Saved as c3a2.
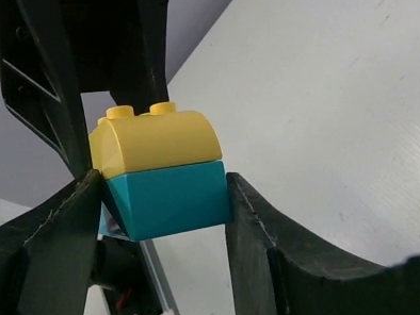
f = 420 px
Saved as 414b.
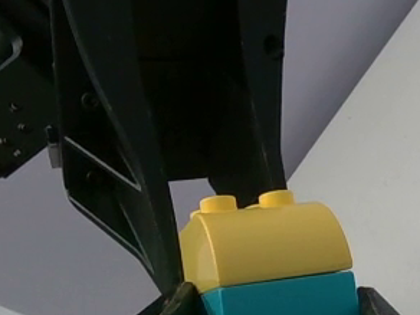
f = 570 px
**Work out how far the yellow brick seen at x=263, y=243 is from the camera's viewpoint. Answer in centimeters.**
about 12.4 cm

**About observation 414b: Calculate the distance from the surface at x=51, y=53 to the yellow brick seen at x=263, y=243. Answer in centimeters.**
about 20.1 cm

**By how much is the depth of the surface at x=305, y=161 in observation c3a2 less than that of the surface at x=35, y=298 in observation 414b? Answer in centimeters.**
34.2 cm

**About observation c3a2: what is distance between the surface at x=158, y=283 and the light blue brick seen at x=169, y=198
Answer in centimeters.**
about 50.0 cm

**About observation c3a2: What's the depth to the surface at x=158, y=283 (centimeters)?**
about 59.1 cm

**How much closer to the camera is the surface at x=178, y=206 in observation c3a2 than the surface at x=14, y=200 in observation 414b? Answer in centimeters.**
65.3 cm

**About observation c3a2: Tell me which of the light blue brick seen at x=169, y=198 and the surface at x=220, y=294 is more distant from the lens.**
the surface at x=220, y=294

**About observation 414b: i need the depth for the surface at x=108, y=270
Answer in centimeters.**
about 84.2 cm

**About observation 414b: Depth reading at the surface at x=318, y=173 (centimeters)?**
about 72.5 cm

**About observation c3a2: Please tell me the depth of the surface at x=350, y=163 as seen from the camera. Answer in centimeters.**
about 45.3 cm

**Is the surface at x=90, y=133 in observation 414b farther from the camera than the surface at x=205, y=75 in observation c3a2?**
no

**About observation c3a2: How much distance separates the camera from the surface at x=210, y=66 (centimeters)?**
about 69.8 cm

